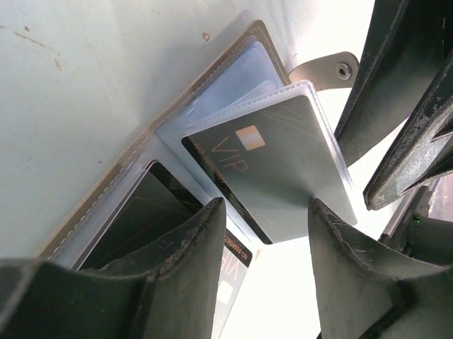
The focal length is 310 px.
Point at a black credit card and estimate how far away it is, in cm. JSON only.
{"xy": [264, 155], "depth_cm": 12.8}
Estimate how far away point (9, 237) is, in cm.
9.4
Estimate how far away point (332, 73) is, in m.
0.191
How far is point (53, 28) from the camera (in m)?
0.098
